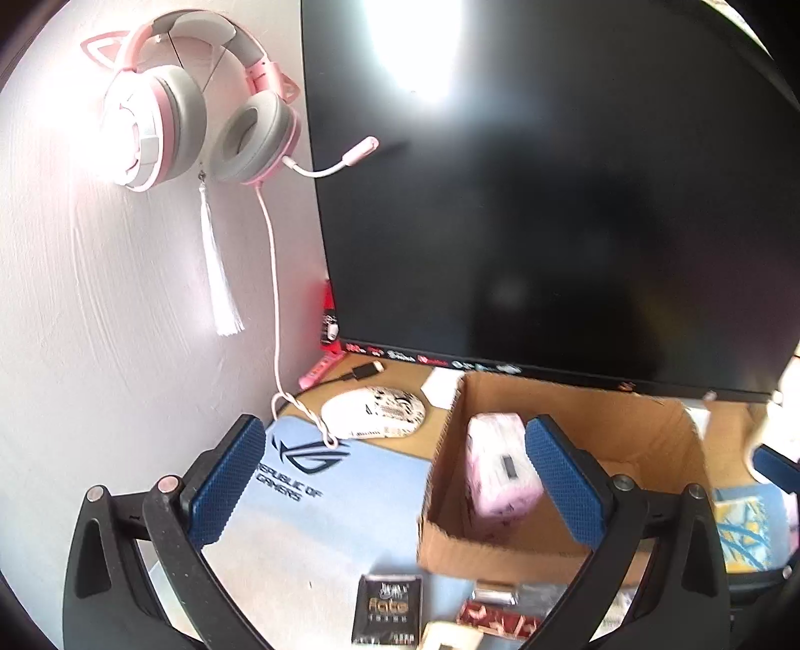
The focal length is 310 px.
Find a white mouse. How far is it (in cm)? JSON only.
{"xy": [370, 411], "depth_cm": 32.2}
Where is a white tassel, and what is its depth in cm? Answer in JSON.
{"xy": [226, 314], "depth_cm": 27.3}
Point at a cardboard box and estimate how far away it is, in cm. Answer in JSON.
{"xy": [645, 438], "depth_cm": 23.0}
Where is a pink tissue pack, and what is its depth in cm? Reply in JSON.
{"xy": [504, 486], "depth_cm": 15.7}
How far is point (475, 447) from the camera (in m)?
0.19
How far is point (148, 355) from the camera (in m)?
0.22
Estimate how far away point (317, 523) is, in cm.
23.7
